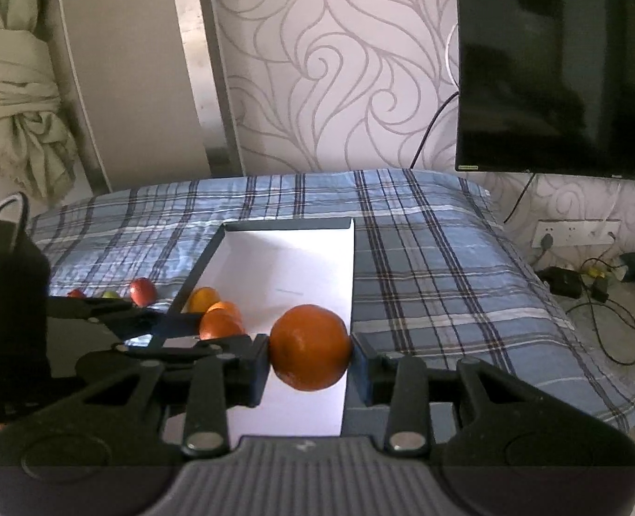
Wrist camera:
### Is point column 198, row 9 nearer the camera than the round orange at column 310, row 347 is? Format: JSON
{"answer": false}

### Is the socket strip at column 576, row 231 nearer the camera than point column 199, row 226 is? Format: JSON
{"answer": false}

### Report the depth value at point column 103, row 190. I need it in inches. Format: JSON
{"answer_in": 28.2}

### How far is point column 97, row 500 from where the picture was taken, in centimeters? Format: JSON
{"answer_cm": 3.4}

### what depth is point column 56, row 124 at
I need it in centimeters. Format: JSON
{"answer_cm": 55.5}

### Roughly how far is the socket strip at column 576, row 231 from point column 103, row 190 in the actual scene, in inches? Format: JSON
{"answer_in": 49.5}

